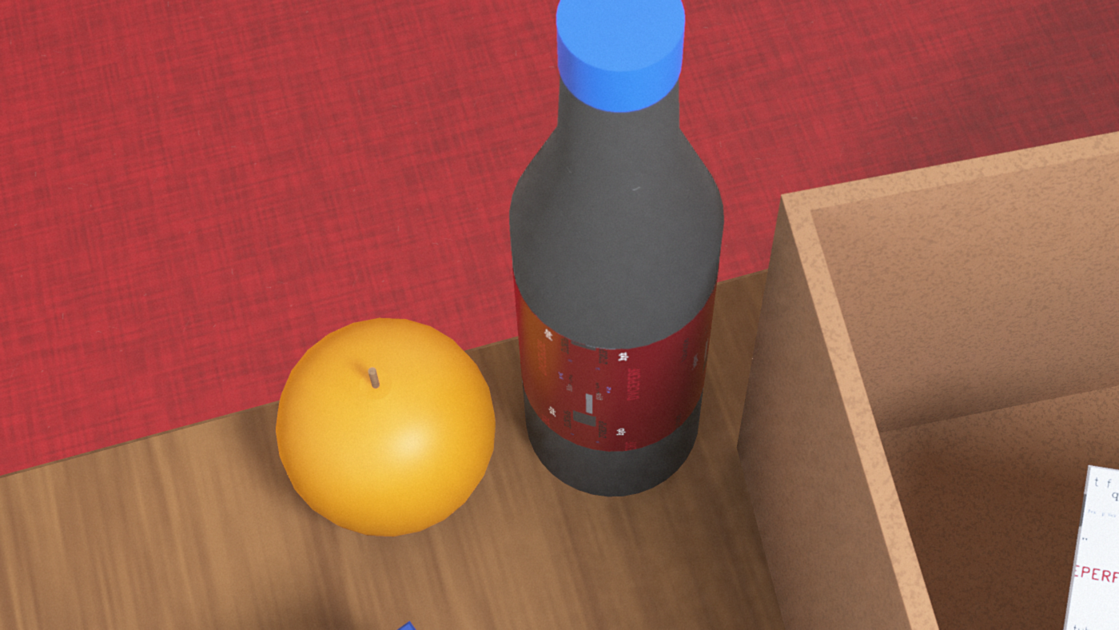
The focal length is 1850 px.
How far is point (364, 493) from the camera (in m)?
0.573
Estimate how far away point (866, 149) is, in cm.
168.9
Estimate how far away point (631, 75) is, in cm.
42.7
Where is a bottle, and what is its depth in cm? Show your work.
Location: (615, 256)
Edge pixels: (511, 248), (720, 248)
Apparent size = 720 − 511 = 209 px
Real size ≈ 5.8 cm
Distance from the camera = focal length × real size / apparent size = 1850 × 5.8 / 209 = 51.3 cm
